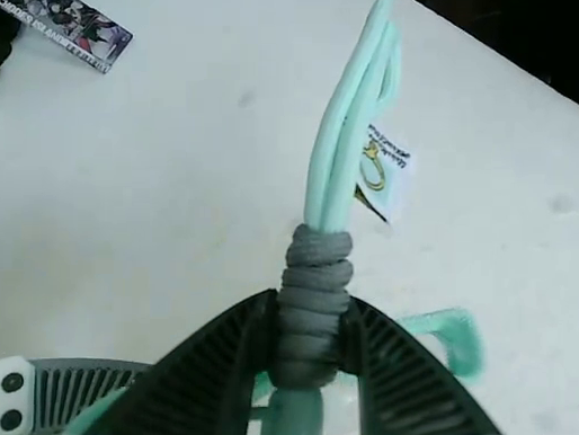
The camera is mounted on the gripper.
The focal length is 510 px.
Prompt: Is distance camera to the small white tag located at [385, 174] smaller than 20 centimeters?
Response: No

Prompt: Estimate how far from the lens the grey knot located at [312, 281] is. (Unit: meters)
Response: 0.130 meters

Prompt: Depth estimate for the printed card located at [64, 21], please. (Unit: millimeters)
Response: 464 millimeters

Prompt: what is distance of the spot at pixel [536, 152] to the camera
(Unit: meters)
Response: 0.425 meters

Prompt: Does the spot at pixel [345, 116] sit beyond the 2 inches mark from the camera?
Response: Yes

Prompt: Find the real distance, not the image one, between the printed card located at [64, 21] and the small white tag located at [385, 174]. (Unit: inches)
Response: 12.2 inches

